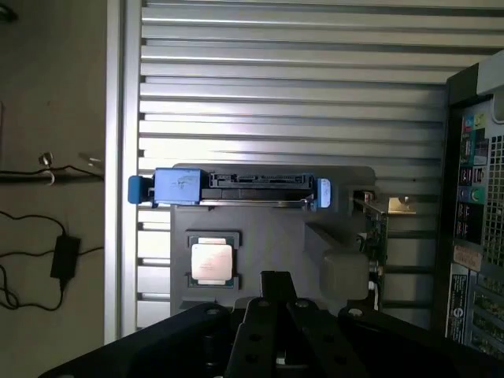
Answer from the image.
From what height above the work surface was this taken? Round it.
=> Approx. 34cm.
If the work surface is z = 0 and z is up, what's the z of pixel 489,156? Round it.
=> Approx. 6cm.
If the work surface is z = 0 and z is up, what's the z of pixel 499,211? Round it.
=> Approx. 8cm.
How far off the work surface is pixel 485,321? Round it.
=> Approx. 5cm.
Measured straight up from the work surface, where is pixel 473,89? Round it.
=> Approx. 5cm.
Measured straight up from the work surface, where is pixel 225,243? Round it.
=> Approx. 2cm.
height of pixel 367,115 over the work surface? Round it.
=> Approx. 0cm.
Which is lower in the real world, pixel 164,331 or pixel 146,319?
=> Pixel 146,319.
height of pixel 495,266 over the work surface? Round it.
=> Approx. 8cm.
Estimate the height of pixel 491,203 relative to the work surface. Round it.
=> Approx. 7cm.
